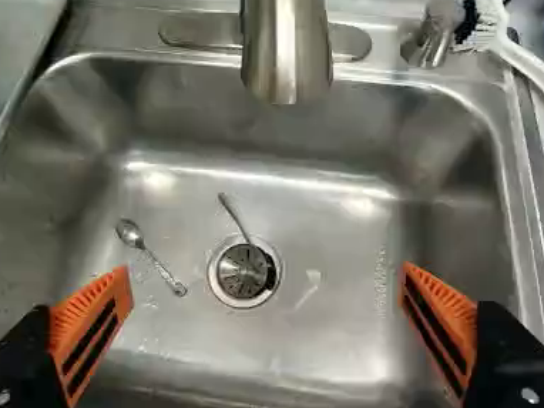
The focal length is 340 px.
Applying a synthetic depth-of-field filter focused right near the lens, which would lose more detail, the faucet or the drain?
the drain
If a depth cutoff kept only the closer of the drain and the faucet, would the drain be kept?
no
